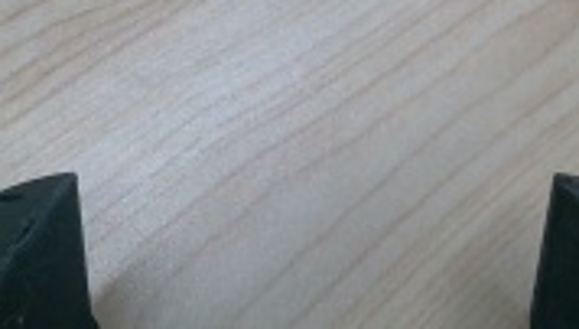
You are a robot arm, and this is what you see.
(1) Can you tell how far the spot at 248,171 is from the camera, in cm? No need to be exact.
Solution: It's 12 centimeters away.
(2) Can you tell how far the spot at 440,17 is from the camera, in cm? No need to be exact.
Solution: It's 13 centimeters away.
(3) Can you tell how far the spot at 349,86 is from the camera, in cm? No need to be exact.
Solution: It's 13 centimeters away.
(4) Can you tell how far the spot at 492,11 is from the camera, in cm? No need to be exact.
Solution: It's 14 centimeters away.
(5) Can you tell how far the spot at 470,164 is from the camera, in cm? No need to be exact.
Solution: It's 12 centimeters away.
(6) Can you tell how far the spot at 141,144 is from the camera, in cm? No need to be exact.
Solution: It's 12 centimeters away.
